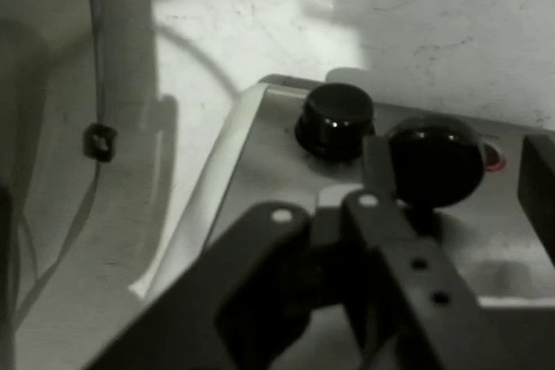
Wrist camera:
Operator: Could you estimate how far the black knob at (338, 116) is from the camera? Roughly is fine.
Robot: The z-distance from the camera to the black knob at (338, 116) is 20 cm.
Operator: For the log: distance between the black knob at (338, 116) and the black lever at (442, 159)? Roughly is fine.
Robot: The direct distance between the black knob at (338, 116) and the black lever at (442, 159) works out to 5 cm.
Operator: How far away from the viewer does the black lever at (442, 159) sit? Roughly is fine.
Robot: Looking through the camera, the black lever at (442, 159) is about 16 cm away.
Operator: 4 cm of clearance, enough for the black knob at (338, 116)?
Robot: Yep
